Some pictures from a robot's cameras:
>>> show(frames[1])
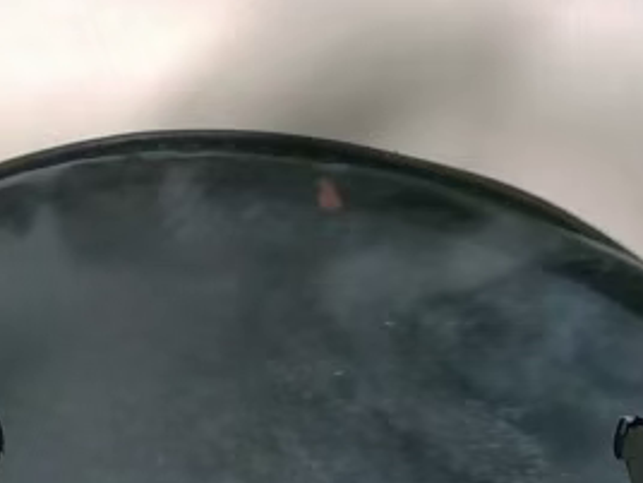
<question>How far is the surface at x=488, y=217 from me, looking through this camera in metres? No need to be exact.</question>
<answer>0.21</answer>
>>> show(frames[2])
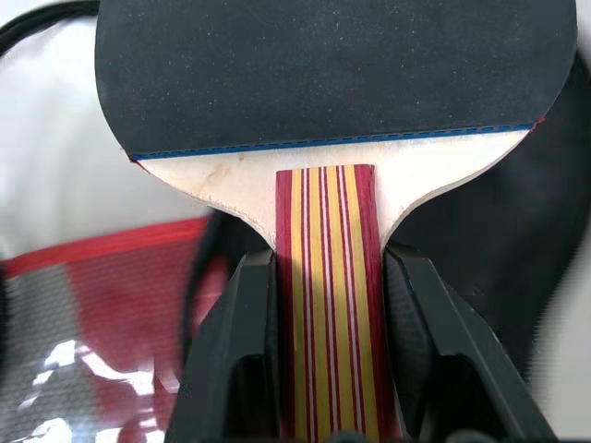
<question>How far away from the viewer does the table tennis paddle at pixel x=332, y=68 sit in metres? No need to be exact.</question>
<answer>0.10</answer>
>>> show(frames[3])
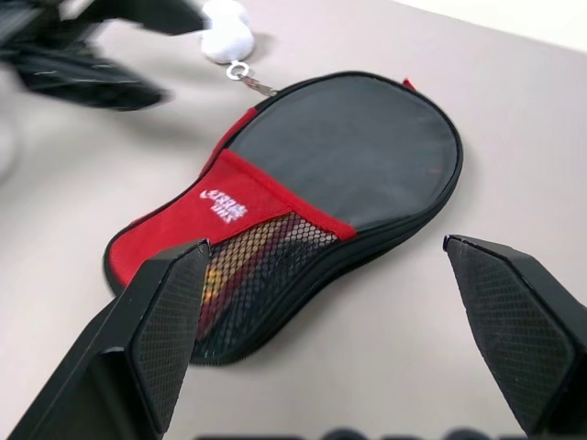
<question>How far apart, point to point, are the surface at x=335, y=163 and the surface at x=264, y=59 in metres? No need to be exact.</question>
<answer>0.17</answer>
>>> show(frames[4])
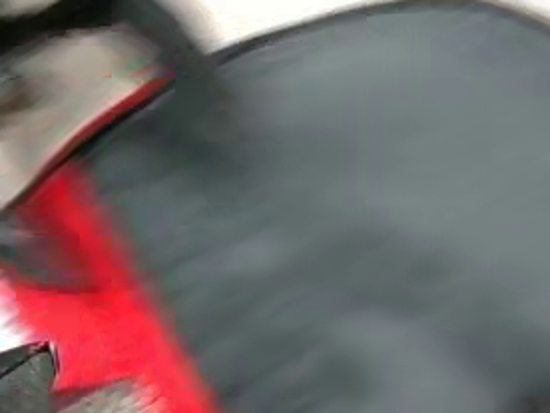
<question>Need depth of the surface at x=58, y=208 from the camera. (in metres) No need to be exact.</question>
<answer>0.25</answer>
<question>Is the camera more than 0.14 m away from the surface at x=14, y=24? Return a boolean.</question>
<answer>True</answer>
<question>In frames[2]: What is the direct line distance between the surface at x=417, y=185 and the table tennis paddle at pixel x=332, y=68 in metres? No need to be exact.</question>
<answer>0.04</answer>
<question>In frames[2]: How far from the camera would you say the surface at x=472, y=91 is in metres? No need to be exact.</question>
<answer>0.10</answer>
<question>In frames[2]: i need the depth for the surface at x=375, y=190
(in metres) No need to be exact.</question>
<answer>0.10</answer>
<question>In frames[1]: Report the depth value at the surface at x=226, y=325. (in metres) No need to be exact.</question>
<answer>0.19</answer>
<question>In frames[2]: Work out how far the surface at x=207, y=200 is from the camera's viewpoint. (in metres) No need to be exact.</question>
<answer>0.10</answer>
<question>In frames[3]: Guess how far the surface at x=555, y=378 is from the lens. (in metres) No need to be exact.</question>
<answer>0.06</answer>
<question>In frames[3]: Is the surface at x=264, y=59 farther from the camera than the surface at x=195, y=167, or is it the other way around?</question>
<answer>surface at x=264, y=59</answer>
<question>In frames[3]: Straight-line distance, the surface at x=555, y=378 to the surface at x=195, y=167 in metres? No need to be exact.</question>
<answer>0.26</answer>
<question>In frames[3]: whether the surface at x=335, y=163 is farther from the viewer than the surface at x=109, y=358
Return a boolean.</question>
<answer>True</answer>
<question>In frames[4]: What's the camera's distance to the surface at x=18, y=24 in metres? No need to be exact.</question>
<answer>0.25</answer>
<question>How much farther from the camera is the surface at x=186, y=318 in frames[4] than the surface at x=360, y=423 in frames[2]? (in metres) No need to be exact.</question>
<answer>0.15</answer>
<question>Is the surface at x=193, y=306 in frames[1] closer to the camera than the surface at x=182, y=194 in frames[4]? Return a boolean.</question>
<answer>True</answer>
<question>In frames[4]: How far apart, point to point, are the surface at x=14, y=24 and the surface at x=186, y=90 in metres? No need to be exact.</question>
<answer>0.06</answer>
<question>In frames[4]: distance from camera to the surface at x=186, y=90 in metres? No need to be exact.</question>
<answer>0.25</answer>
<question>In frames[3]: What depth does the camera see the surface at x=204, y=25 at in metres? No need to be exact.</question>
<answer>0.21</answer>
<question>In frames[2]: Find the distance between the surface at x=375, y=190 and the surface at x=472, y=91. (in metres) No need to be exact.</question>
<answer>0.04</answer>
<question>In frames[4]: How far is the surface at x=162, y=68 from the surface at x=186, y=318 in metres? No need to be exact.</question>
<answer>0.08</answer>
